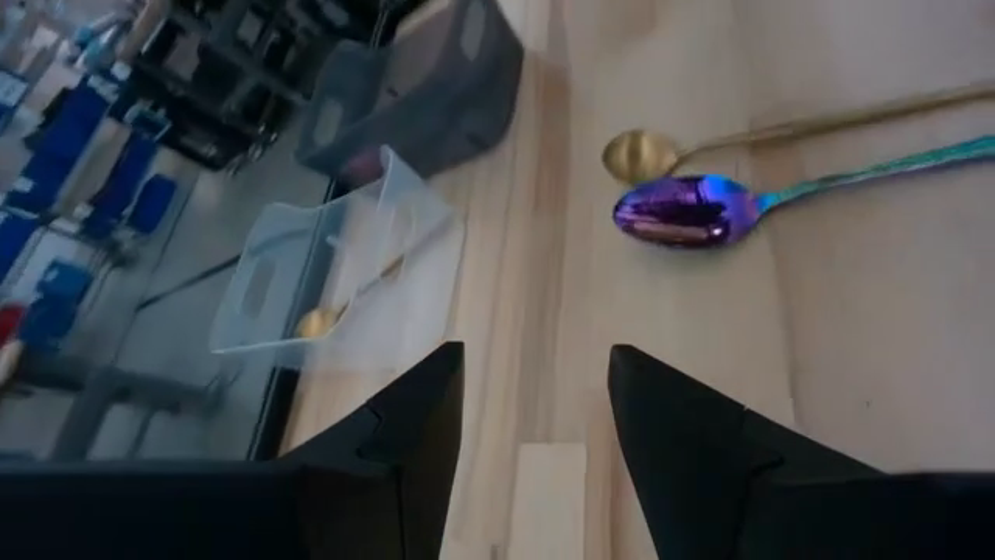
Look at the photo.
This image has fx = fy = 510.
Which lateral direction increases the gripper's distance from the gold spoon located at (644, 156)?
left
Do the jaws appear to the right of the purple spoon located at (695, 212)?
no
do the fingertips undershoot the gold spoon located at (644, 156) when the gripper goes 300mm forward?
no
